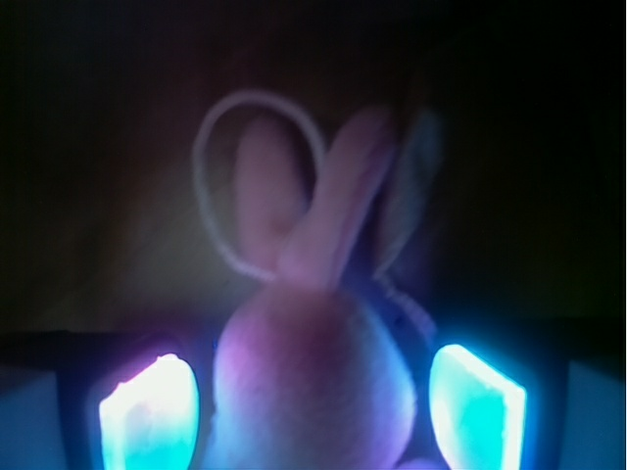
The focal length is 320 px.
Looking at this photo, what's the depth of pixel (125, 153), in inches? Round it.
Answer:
roughly 3 inches
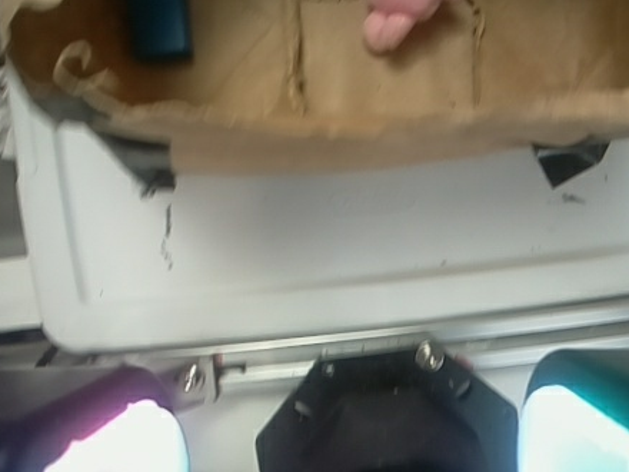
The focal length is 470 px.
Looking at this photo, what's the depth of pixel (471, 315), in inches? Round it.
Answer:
roughly 11 inches
